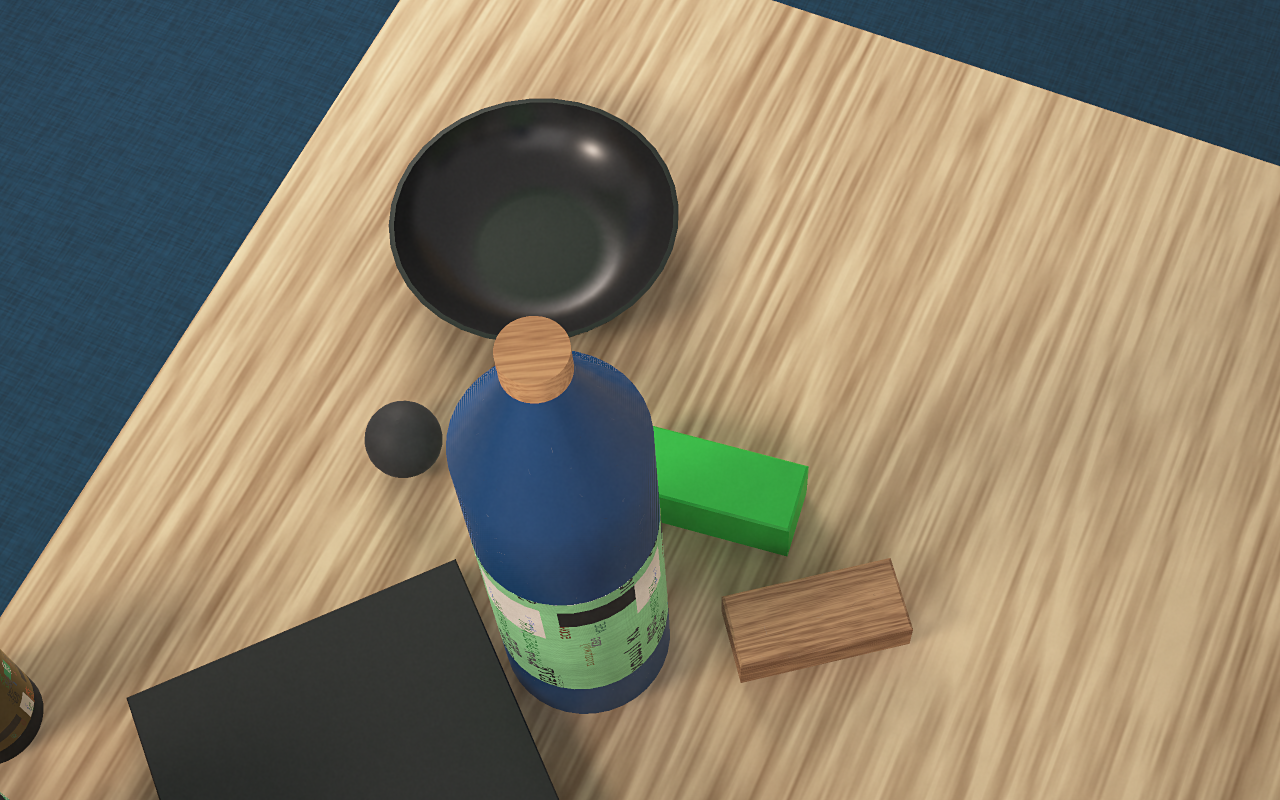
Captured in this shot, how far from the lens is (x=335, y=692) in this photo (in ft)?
3.120

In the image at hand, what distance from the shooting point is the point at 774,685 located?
0.965 metres

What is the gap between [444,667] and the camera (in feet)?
3.132

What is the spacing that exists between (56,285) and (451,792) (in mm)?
1146

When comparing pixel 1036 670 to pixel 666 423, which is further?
pixel 666 423

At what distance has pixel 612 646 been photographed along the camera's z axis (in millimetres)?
883

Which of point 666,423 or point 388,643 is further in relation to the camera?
point 666,423

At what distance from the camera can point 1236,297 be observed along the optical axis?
1.060 m

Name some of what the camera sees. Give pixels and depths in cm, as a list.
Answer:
- bottle (564, 518): 75.2 cm

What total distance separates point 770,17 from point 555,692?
18.56 inches

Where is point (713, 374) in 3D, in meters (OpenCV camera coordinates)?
(0.042, -0.015, 1.052)

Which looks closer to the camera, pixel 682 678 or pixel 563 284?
pixel 682 678

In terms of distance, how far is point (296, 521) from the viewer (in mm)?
1020

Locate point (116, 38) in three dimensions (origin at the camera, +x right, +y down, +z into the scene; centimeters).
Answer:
(-58.2, -40.2, 204.9)

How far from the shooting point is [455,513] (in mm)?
1019

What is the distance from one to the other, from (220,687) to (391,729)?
0.094 meters

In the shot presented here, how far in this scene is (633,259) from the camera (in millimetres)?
1077

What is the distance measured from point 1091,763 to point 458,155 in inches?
19.74
